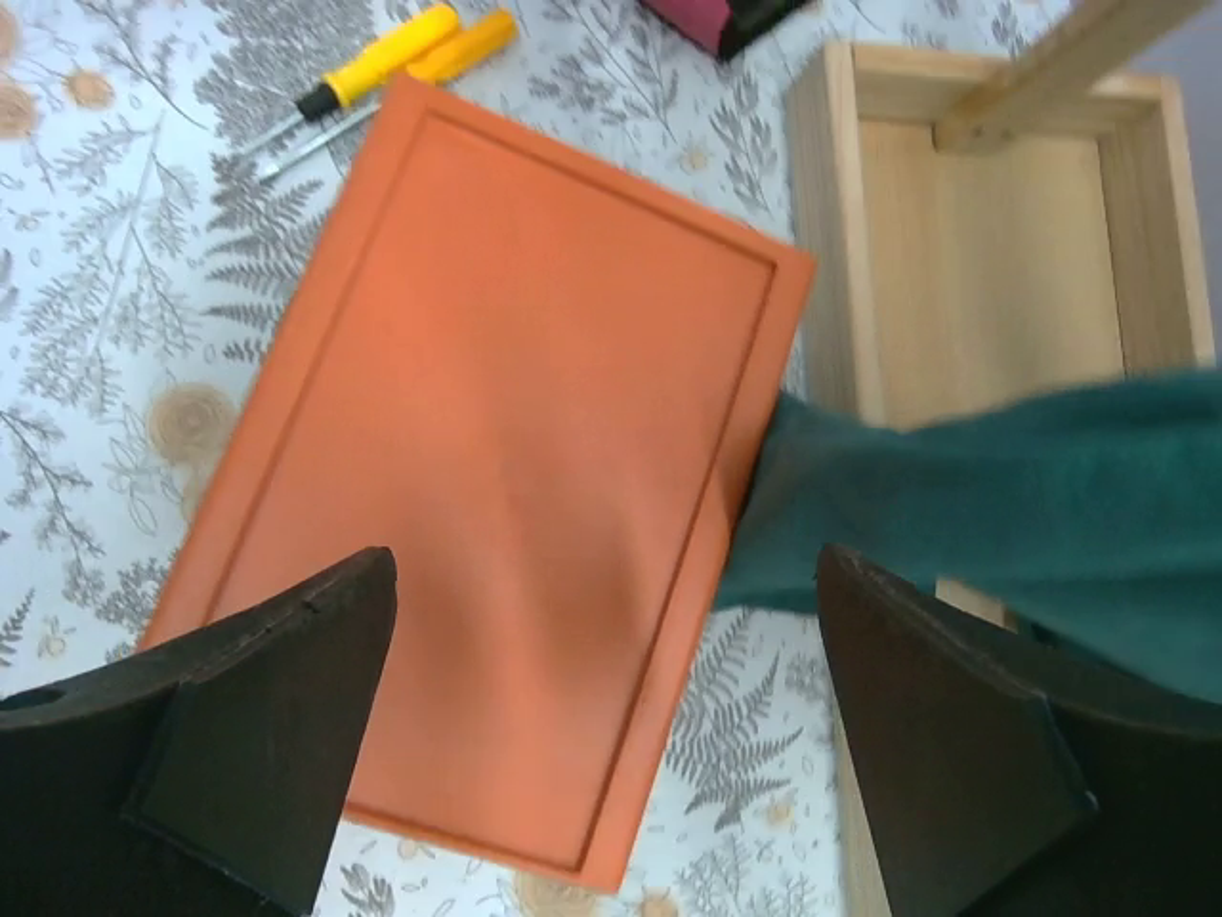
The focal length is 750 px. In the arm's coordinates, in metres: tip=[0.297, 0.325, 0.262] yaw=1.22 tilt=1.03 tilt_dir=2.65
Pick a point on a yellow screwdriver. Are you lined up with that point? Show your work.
Yellow screwdriver: pixel (426, 29)
Going straight down, the gripper lands at: (542, 568)
Error right in the picture ≈ -0.048 m
Error up in the picture ≈ 0.280 m
Picture right, in the arm's axes = (cos(yaw), sin(yaw)) = (cos(1.22), sin(1.22)) = (0.344, 0.939)
Picture up, in the arm's axes = (-sin(yaw), cos(yaw)) = (-0.939, 0.344)
Move = error right · picture right + error up · picture up = -0.048 · (0.344, 0.939) + 0.280 · (-0.939, 0.344) = (-0.279, 0.051) m
New position = tip + move = (0.297, 0.325) + (-0.279, 0.051) = (0.018, 0.376) m
Distance to move = √((-0.279)² + 0.051²) = 0.284 m
Lined up (within 0.02 m)? 0.284 ≥ 0.02, so no
